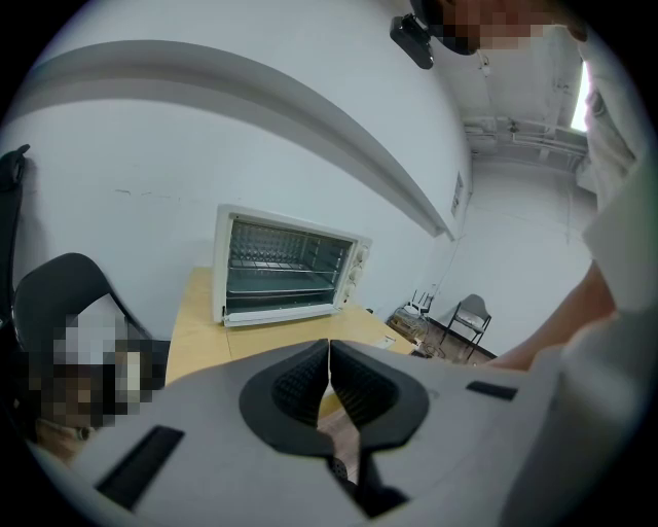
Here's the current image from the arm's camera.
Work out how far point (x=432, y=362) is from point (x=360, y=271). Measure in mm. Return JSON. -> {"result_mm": 436}
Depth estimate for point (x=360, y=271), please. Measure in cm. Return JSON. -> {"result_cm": 49.5}
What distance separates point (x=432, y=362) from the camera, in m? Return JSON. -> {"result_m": 0.063}
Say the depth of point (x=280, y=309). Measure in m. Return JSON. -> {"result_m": 0.399}
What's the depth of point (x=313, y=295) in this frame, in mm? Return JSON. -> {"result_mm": 510}
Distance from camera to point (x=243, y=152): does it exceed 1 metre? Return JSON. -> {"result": false}
